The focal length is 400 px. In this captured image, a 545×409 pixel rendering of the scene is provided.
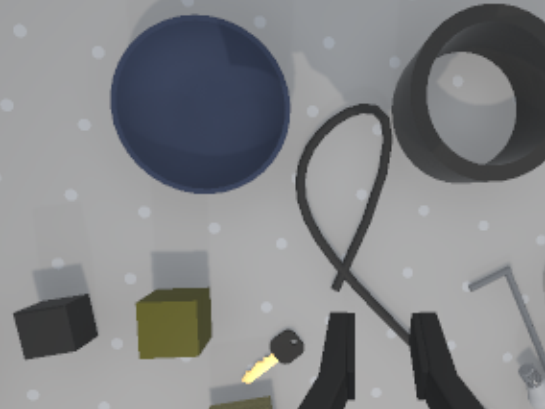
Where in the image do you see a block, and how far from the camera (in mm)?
[173,323], 241 mm

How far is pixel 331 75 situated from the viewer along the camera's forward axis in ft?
0.856

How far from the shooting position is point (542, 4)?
0.246m

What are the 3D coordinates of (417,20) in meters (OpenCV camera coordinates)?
(0.095, -0.118, 0.254)

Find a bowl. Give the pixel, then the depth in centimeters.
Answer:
[200, 104], 26.5 centimeters

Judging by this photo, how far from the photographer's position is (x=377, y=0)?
0.257 m

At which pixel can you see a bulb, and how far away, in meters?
(540,390), 0.235 meters

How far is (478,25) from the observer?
209 millimetres

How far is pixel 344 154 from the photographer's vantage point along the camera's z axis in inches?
10.29

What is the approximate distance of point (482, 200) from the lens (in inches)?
9.95

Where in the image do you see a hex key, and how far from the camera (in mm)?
[521, 306], 247 mm

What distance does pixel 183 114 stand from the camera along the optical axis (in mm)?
266

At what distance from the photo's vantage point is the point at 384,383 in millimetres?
263

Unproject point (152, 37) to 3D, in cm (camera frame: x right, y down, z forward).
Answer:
(-6.0, -8.9, 24.5)
